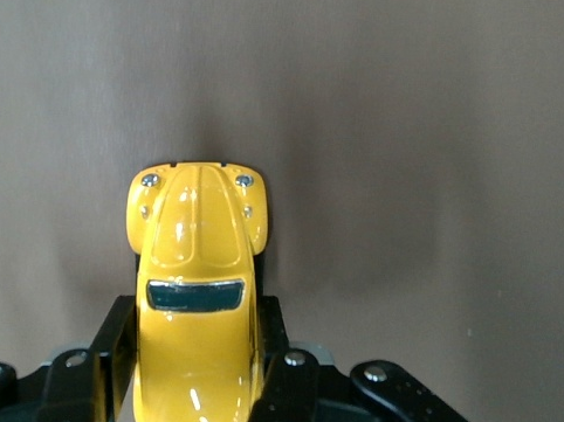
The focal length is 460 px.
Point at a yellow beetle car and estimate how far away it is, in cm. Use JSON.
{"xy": [195, 214], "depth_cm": 14.1}
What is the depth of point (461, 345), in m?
0.17
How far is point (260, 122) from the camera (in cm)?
16.4
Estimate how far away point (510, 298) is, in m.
0.17
